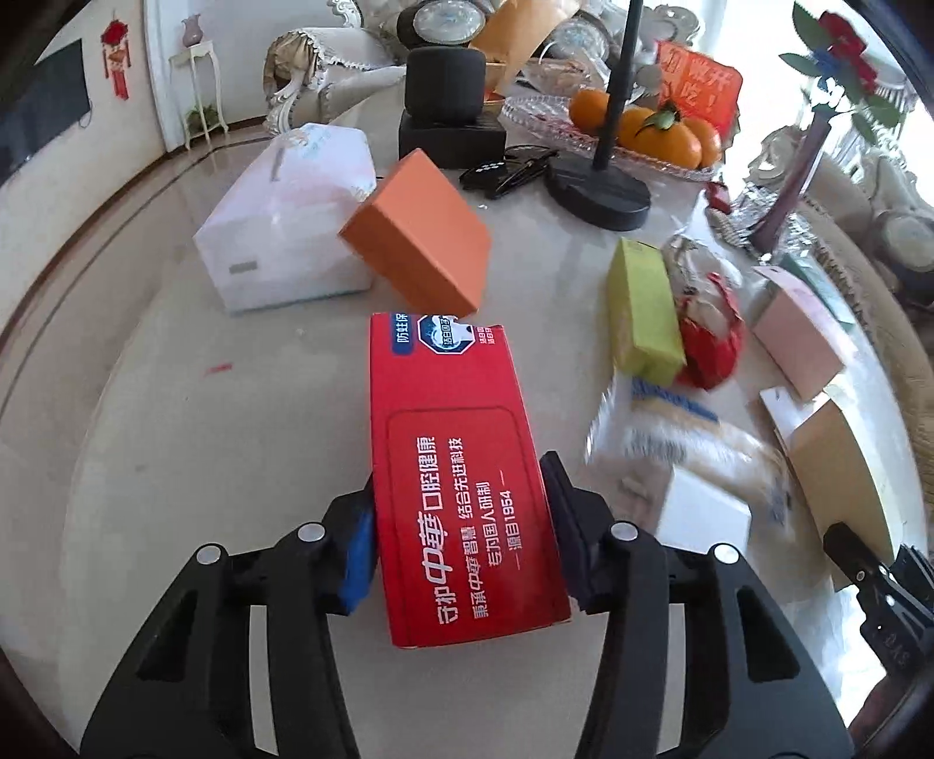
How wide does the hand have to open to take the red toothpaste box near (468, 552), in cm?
4.5 centimetres
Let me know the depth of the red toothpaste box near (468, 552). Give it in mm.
84 millimetres
